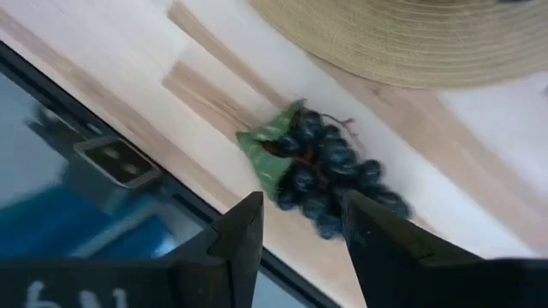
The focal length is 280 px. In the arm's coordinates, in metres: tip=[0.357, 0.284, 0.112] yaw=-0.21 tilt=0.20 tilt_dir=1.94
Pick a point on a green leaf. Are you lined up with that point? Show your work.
Green leaf: at (271, 168)
Spot straight below the gripper: (306, 158)
Offset right in the image ≈ -0.026 m
Offset up in the image ≈ -0.009 m
Image right, in the arm's axes = (cos(yaw), sin(yaw)) = (cos(-0.21), sin(-0.21)) = (0.978, -0.208)
Image up, in the arm's axes = (-sin(yaw), cos(yaw)) = (0.208, 0.978)
Move = offset right · image right + offset up · image up = -0.026 · (0.978, -0.208) + (-0.009) · (0.208, 0.978) = (-0.027, -0.003) m
New position = tip + move = (0.357, 0.284) + (-0.027, -0.003) = (0.330, 0.281) m
Length of the move = √((-0.027)² + (-0.003)²) = 0.027 m
Lined up (within 0.02 m)? 0.027 ≥ 0.02, so no
